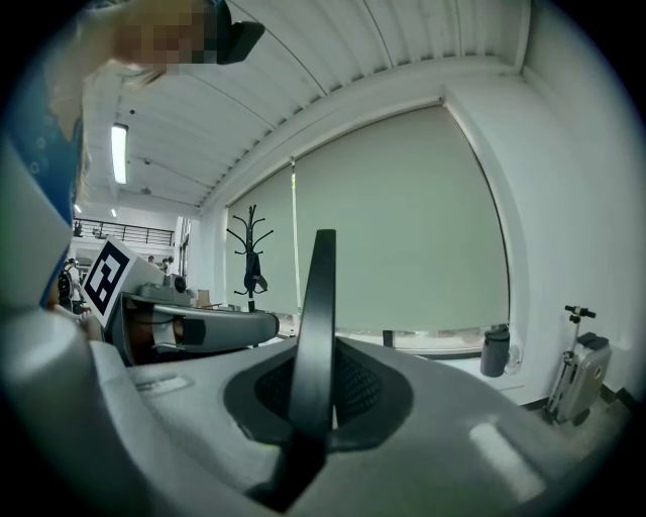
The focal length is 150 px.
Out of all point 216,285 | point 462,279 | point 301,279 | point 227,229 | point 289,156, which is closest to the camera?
point 462,279

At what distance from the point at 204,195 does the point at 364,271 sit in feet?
11.49

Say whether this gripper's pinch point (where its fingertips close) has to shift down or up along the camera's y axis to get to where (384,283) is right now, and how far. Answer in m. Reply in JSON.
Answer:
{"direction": "down", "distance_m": 0.155}

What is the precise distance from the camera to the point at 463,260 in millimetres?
863

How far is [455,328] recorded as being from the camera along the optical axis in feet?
2.74

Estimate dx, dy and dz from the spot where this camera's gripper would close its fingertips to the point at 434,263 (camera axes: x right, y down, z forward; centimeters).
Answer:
(83.3, -1.0, 86.9)

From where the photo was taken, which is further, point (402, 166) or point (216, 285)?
point (216, 285)

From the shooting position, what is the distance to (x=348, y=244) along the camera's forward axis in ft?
4.41

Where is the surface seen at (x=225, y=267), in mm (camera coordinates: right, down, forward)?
(-1778, 181, 2526)

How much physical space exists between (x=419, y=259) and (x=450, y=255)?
0.24 metres

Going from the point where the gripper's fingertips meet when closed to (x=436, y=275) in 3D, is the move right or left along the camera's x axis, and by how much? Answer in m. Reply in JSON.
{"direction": "right", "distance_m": 0.842}

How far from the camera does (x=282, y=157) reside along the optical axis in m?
1.78

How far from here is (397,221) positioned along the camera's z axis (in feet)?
3.74

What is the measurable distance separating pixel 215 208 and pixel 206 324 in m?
3.35

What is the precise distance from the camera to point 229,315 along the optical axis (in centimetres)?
11.6

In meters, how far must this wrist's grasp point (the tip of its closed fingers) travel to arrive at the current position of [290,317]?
1.98

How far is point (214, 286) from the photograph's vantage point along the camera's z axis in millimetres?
2361

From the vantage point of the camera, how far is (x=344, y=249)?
1.36m

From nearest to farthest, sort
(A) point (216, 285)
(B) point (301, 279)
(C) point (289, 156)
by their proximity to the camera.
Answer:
(B) point (301, 279), (C) point (289, 156), (A) point (216, 285)

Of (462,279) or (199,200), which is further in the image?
(199,200)

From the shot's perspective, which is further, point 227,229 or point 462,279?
point 227,229

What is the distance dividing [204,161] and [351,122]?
227.2cm

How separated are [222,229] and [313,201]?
6.790 ft

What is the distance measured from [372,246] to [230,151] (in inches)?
96.29

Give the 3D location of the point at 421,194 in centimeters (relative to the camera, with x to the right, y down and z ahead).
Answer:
(79.4, -50.5, 104.7)

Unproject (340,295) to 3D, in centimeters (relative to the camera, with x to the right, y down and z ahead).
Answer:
(16.4, 34.3, 134.2)

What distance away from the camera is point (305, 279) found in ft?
5.12
